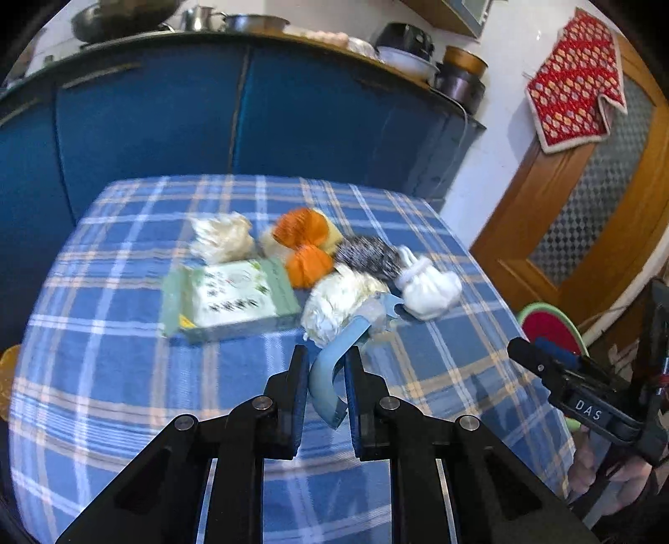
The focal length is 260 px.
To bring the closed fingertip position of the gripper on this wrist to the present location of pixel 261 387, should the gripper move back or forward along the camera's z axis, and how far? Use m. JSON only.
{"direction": "forward", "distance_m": 0.031}

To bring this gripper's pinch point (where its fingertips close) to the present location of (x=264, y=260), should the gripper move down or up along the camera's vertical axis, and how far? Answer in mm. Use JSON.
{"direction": "up", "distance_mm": 56}

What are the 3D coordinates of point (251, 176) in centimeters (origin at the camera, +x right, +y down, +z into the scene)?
(-11.8, -16.6, 35.6)

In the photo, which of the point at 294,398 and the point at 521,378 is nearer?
the point at 294,398

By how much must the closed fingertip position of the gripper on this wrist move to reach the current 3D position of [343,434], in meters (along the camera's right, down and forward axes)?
(0.010, 0.064, 0.021)

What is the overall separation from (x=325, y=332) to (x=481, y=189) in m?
1.456

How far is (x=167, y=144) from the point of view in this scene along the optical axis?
0.373m

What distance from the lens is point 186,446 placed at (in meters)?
0.053

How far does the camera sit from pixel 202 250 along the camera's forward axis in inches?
7.11

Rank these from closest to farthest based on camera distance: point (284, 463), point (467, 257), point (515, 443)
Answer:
1. point (284, 463)
2. point (515, 443)
3. point (467, 257)

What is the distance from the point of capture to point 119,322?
15.7 centimetres

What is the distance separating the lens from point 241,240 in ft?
0.642

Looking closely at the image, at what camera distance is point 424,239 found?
35.3 centimetres

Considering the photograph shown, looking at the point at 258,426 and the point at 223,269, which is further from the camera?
the point at 223,269

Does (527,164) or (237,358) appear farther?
(527,164)

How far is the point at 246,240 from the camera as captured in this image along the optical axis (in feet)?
0.663

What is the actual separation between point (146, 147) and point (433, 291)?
0.533 metres

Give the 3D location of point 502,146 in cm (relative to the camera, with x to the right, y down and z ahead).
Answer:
(90.9, -73.0, 97.2)

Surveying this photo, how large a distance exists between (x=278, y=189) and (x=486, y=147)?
1301 mm

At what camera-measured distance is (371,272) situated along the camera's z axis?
23.3cm

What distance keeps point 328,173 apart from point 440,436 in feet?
2.465

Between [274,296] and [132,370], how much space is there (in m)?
0.123

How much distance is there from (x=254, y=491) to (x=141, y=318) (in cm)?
18.3

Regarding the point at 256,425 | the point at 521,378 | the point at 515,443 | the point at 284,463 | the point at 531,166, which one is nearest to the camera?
the point at 256,425

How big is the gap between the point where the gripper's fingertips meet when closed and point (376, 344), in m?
0.090

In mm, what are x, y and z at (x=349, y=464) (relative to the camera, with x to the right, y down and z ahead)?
(14, 115, 138)

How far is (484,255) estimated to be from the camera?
1233mm
